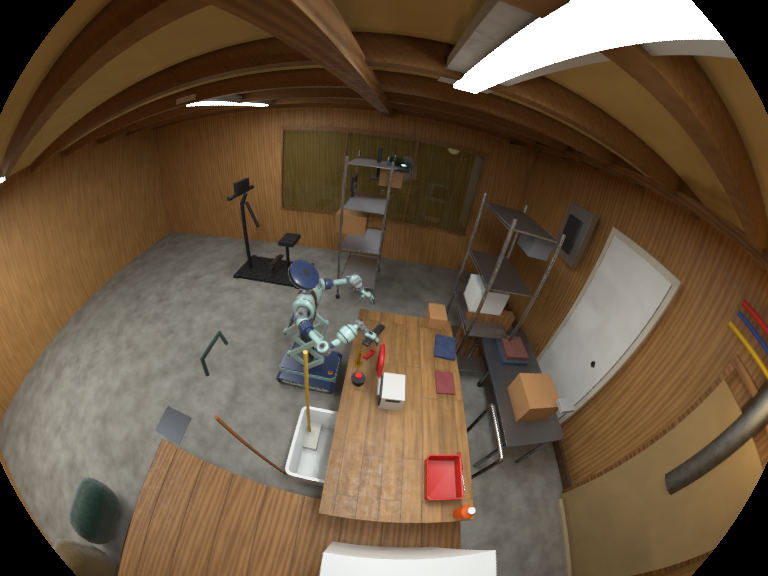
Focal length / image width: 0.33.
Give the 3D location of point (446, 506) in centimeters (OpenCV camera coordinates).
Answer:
(38.7, 135.2, 112.8)

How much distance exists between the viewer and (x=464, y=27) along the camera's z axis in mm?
508

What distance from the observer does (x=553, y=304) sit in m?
3.014

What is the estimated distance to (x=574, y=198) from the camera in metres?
2.647

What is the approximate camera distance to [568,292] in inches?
106.90

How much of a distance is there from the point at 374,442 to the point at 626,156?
2.379 m

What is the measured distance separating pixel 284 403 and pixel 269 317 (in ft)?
4.526

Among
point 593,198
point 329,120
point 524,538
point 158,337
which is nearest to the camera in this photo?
point 524,538

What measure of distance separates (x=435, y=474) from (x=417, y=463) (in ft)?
0.472

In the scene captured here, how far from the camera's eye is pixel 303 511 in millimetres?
1372

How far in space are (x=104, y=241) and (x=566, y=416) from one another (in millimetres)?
8196

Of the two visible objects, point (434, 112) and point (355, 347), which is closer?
point (355, 347)

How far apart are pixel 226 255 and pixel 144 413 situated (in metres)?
3.473

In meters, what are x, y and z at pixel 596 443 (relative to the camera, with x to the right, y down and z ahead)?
(2.199, 1.609, 1.612)

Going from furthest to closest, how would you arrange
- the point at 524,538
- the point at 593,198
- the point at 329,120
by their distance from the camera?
the point at 329,120
the point at 593,198
the point at 524,538

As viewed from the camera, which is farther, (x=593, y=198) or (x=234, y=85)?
(x=593, y=198)

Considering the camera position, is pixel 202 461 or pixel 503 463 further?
pixel 503 463

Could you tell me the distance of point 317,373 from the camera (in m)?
2.508

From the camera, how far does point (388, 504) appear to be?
112.8 cm

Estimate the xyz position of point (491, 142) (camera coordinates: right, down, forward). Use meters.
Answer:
(1.860, -2.517, 3.625)

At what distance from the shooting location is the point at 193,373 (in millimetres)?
2312

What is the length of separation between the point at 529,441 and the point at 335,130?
489.1 centimetres

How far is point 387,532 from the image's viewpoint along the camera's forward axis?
1.321m
